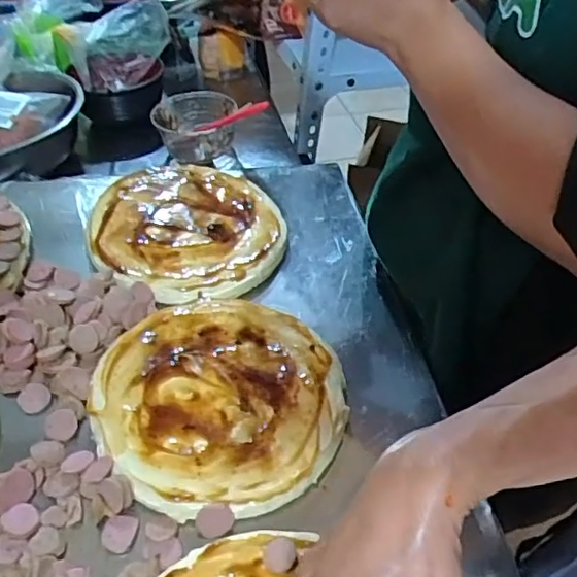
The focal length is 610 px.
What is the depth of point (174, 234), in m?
0.62
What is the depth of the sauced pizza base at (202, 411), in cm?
48.7
